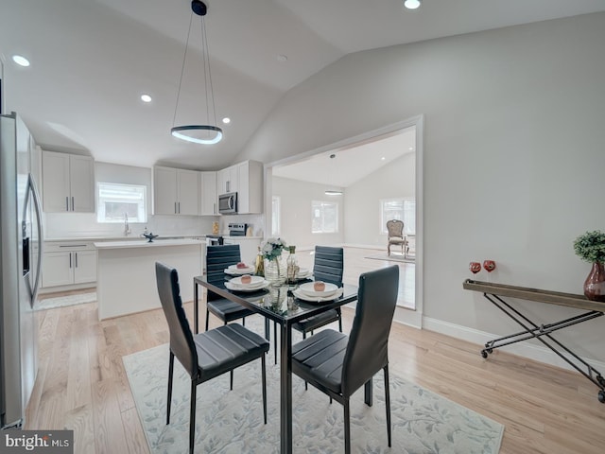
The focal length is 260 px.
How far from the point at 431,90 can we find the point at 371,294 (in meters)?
2.69

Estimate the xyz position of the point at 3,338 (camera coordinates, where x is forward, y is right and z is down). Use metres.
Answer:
(1.43, -1.66, 0.62)

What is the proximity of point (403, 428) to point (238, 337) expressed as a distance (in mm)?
1169

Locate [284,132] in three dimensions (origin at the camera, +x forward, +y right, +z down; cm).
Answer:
(482, -35, -177)

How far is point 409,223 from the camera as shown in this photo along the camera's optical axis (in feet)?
31.4

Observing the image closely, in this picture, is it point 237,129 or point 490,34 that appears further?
point 237,129

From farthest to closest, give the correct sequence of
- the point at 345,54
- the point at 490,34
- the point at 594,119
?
the point at 345,54 > the point at 490,34 > the point at 594,119

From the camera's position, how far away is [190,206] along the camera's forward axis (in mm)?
6246

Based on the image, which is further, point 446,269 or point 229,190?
point 229,190

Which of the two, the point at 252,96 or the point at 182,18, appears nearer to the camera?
the point at 182,18

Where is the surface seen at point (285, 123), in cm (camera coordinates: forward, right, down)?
(478, -31, -193)

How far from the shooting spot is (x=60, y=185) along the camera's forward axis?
4.71 meters

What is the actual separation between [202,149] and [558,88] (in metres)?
5.63

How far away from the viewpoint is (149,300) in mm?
3582

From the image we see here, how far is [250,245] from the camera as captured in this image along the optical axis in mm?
5441

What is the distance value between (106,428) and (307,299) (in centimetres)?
148

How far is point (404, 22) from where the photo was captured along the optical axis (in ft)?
8.21

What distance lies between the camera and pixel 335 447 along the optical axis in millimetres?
1438

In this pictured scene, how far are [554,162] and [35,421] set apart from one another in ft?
14.0

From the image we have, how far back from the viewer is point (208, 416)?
168 centimetres

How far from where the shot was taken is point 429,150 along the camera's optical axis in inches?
113

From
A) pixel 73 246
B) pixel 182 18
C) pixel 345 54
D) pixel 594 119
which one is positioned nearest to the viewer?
pixel 594 119

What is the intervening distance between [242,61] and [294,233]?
21.1 feet
